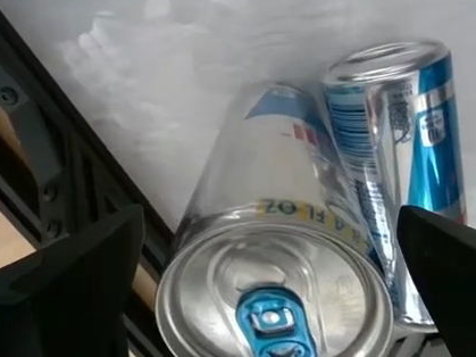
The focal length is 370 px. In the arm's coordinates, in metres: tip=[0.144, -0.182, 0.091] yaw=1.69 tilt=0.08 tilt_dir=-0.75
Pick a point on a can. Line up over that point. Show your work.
Can: at (272, 290)
Where the gripper would land: (267, 219)
Offset right in the picture ~ 0.000 m
Offset up in the picture ~ 0.003 m
Picture right, in the arm's axes = (cos(yaw), sin(yaw)) = (cos(1.69), sin(1.69)) = (-0.119, 0.993)
Picture up, in the arm's axes = (-sin(yaw), cos(yaw)) = (-0.993, -0.119)
Move = offset right * picture right + offset up * picture up = 0.000 * (-0.119, 0.993) + 0.003 * (-0.993, -0.119) = (-0.003, 0.000) m
New position = tip + move = (0.144, -0.182) + (-0.003, 0.000) = (0.141, -0.182) m
Length of the move = sqrt((-0.003)**2 + 0.000**2) = 0.003 m
Lined up already (within 0.02 m)? 0.003 < 0.02, so yes
